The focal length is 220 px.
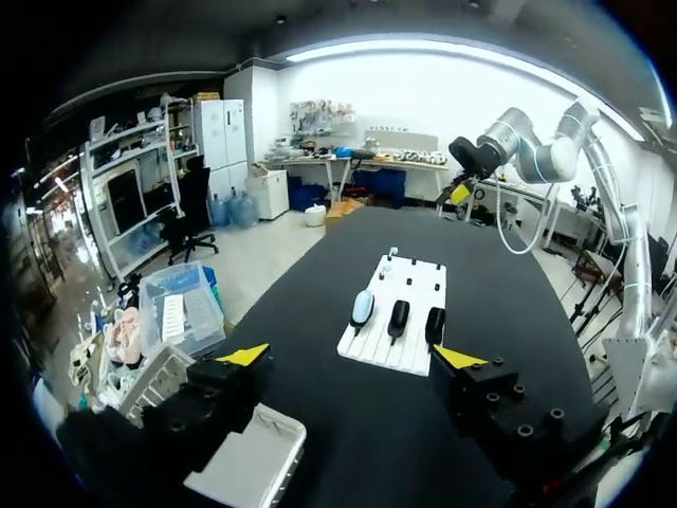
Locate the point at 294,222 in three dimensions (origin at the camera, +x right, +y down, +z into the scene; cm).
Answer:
(-75.3, -55.2, 271.5)

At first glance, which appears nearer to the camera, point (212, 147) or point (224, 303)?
point (224, 303)

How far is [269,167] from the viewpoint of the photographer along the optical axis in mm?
3181

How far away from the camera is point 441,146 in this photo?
2568mm

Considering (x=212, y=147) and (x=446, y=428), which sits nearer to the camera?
(x=446, y=428)

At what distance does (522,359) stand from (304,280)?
46.9cm

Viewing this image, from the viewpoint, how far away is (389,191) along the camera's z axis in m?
2.842

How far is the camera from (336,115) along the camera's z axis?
2.814 m

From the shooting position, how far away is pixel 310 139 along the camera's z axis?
3166 millimetres

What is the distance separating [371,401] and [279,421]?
13.2cm

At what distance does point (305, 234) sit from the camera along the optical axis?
243.4 cm

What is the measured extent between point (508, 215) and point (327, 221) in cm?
239.0

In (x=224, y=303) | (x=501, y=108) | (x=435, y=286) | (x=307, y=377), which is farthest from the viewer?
(x=501, y=108)

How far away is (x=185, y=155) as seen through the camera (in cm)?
204.6

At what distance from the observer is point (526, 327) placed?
34.0 centimetres

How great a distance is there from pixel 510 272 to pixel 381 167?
267.9cm

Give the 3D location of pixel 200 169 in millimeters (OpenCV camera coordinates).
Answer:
(-1703, -1071, 1870)

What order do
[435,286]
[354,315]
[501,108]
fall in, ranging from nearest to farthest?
[354,315]
[435,286]
[501,108]

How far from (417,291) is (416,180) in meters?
2.871

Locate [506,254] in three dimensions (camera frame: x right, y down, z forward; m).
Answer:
(0.479, -0.038, 0.587)

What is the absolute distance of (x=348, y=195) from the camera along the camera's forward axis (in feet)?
9.496

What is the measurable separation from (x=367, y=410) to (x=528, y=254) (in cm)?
70.6

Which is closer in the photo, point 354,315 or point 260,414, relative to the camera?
point 260,414
